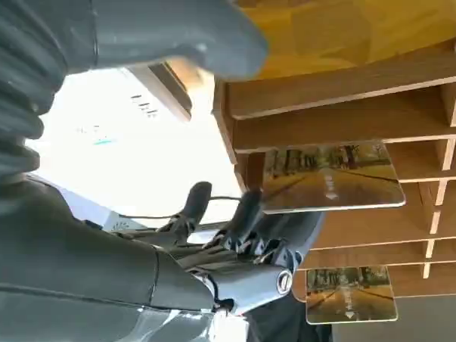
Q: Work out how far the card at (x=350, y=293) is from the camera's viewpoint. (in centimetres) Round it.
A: 21 centimetres from the camera.
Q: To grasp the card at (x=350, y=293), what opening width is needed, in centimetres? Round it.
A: Around 3 centimetres, I'd say.
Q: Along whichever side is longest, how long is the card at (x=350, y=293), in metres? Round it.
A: Best guess, 0.05 metres.
